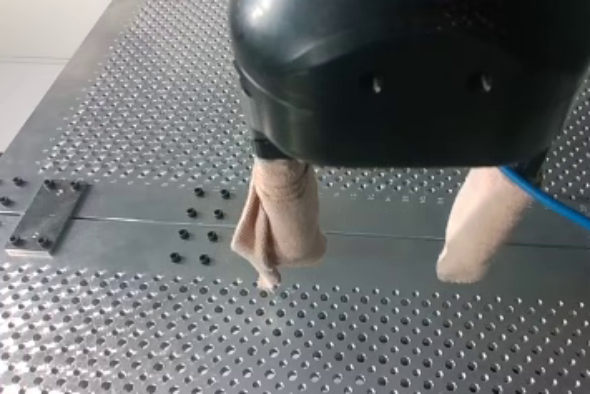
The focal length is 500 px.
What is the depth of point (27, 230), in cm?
53.8
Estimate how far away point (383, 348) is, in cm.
46.4
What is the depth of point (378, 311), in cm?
48.7
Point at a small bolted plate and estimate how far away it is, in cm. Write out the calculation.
Location: (35, 236)
Edge pixels: (25, 254), (69, 182)
Size in the image = sqrt((69 - 25)**2 + (254 - 182)**2) = 84 px
Physical size ~ 9.6 cm
Distance from the camera = focal length * physical size / size in the image = 500 * 9.6 / 84 = 57.1 cm
